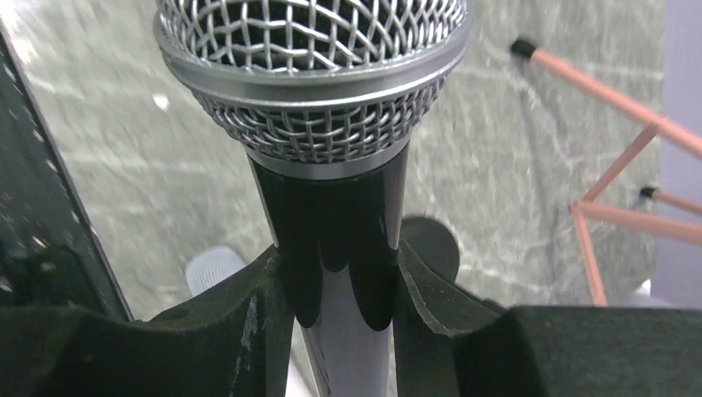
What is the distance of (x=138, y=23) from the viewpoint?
27.1 centimetres

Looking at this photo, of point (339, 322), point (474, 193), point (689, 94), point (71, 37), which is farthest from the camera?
point (689, 94)

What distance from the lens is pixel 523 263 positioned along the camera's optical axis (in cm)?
48.5

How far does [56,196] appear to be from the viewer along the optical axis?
0.271 m

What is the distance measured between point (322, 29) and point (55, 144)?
28.6 cm

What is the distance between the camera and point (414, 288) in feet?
0.298

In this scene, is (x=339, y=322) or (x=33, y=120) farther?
(x=33, y=120)

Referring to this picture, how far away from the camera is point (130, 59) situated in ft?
0.898

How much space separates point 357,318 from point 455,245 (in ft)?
1.040

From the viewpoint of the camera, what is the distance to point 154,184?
0.972 feet

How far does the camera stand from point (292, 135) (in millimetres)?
72

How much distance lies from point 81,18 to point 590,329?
12.97 inches

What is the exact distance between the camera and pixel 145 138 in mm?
287

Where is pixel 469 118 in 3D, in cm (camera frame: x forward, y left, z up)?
(40.4, -12.5, 8.5)

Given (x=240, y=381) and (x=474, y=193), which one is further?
(x=474, y=193)

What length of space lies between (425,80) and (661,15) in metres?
0.632

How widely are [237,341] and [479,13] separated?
1.335ft

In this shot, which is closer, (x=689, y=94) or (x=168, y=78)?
(x=168, y=78)

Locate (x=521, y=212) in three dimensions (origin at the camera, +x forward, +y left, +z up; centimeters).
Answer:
(46.5, -20.8, -1.7)

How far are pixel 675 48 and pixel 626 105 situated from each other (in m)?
0.291

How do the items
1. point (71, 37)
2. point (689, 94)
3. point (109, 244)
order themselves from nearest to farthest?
point (71, 37), point (109, 244), point (689, 94)

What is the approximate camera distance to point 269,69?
64 millimetres

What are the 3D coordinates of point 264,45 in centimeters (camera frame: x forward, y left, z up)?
(6.2, 1.4, 2.5)
